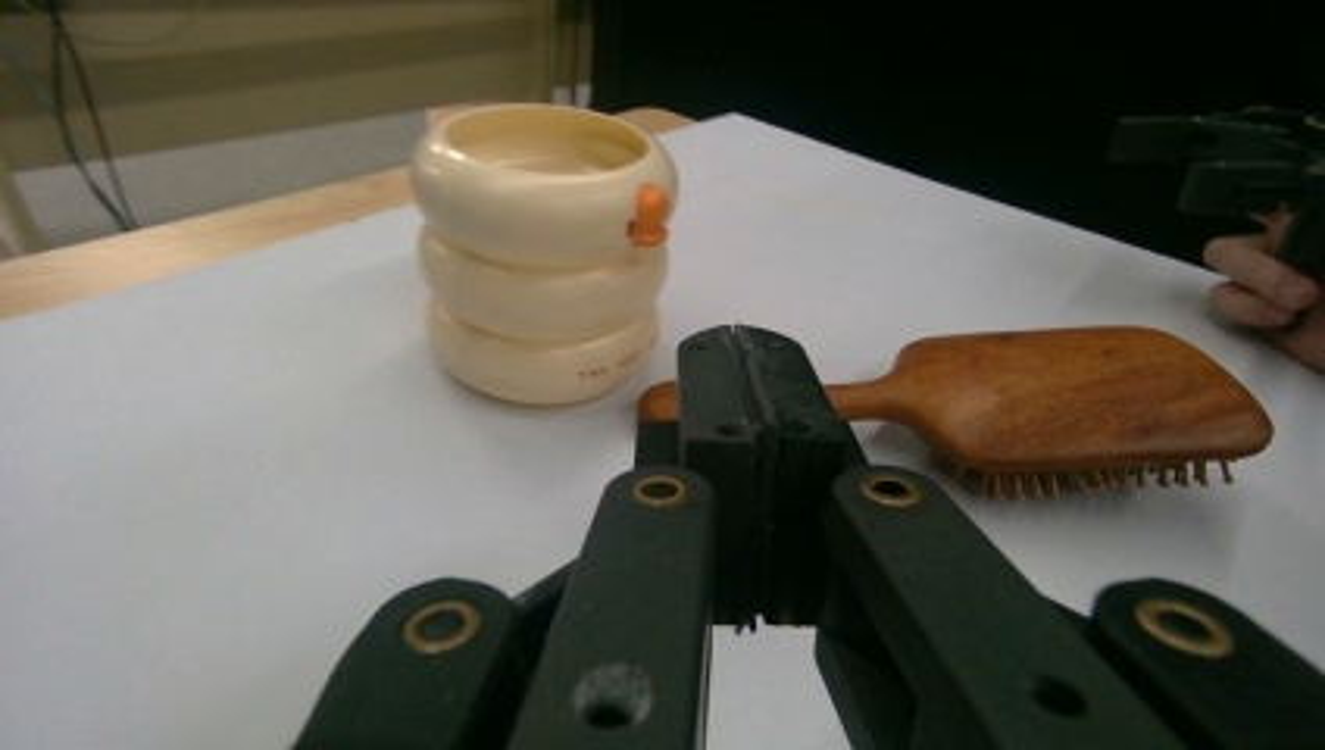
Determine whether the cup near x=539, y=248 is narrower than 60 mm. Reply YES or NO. NO.
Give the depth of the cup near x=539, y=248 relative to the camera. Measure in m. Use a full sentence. The depth of the cup near x=539, y=248 is 0.237 m.
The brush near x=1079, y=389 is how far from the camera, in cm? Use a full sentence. Seen from the camera, the brush near x=1079, y=389 lies at a depth of 25.9 cm.
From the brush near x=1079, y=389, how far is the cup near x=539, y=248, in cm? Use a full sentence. The segment joining the brush near x=1079, y=389 and the cup near x=539, y=248 has a length of 21.1 cm.
